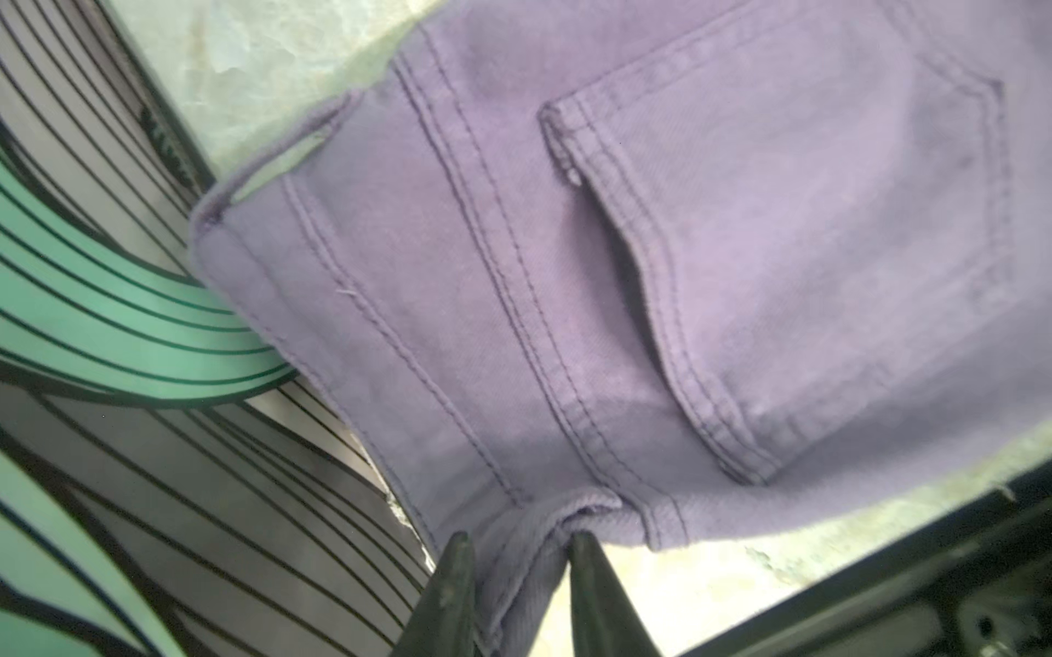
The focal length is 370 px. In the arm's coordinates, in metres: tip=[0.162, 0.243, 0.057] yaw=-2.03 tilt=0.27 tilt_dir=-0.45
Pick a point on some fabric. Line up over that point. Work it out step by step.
Fabric: at (648, 265)
Spot straight below the gripper: (521, 540)
Error right in the image ≈ 0.037 m
Error up in the image ≈ 0.065 m
Image right, in the arm's axes = (cos(yaw), sin(yaw)) = (cos(-2.03), sin(-2.03)) = (-0.443, -0.896)
Image up, in the arm's axes = (-sin(yaw), cos(yaw)) = (0.896, -0.443)
Move = error right × image right + error up × image up = 0.037 × (-0.443, -0.896) + 0.065 × (0.896, -0.443) = (0.042, -0.062) m
Target = tip + move = (0.162, 0.243) + (0.042, -0.062) = (0.204, 0.181) m
Length of the move = √(0.042² + (-0.062)²) = 0.075 m
Lined up to begin with (within 0.02 m)? 0.075 ≥ 0.02, so no
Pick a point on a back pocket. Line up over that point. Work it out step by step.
Back pocket: at (790, 158)
Spot straight below the gripper: (521, 540)
Error right in the image ≈ 0.079 m
Error up in the image ≈ 0.093 m
Image right, in the arm's axes = (cos(yaw), sin(yaw)) = (cos(-2.03), sin(-2.03)) = (-0.443, -0.896)
Image up, in the arm's axes = (-sin(yaw), cos(yaw)) = (0.896, -0.443)
Move = error right × image right + error up × image up = 0.079 × (-0.443, -0.896) + 0.093 × (0.896, -0.443) = (0.048, -0.112) m
Target = tip + move = (0.162, 0.243) + (0.048, -0.112) = (0.210, 0.131) m
Length of the move = √(0.048² + (-0.112)²) = 0.122 m
Lined up to begin with (within 0.02 m)? 0.122 ≥ 0.02, so no
